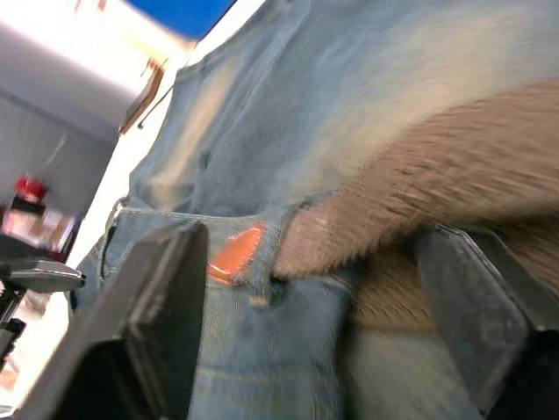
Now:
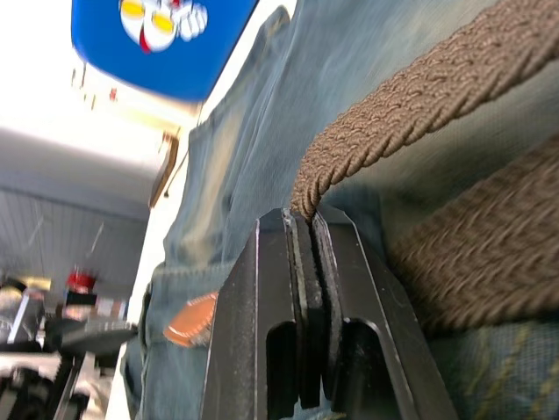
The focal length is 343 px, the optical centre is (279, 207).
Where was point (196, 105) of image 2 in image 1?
[189, 40]
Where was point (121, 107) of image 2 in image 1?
[109, 20]
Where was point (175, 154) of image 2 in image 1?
[157, 85]
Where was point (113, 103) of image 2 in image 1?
[101, 13]
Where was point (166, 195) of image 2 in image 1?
[140, 126]
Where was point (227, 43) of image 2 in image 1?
out of view
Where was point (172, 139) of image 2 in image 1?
[157, 68]
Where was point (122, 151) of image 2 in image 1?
[100, 66]
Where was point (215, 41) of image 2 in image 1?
out of view
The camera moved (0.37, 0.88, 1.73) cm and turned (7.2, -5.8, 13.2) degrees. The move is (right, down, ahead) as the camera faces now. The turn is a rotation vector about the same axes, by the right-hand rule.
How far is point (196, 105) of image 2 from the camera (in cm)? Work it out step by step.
Match in image 1: (189, 40)
Lens distortion: small
With the camera's turn undone = (189, 40) rotated by (-7.2, 5.8, -13.2) degrees = (200, 112)
Disparity in y = 112 − 105 = 7 px, too small to triangulate
Depth by eye ≈ 65.6 cm
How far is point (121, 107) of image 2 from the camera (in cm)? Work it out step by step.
Match in image 1: (109, 20)
Lens distortion: small
With the camera's turn undone = (109, 20) rotated by (-7.2, 5.8, -13.2) degrees = (128, 114)
Disparity in x = 128 − 121 = 7 px, too small to triangulate
Depth by eye ≈ 70.6 cm
